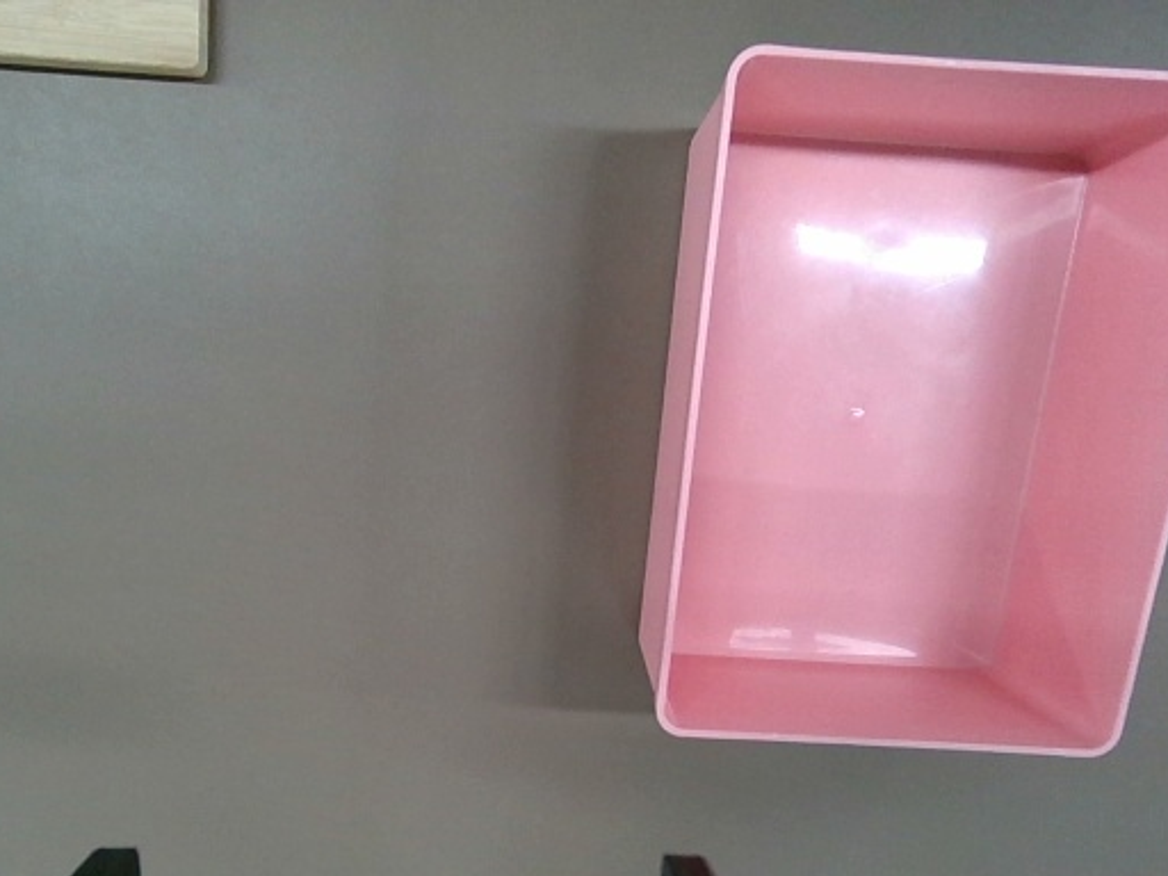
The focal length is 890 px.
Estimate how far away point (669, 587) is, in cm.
44.1
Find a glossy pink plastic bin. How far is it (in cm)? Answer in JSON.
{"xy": [927, 416], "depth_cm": 51.4}
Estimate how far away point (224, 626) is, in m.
0.543
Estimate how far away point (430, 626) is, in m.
0.543
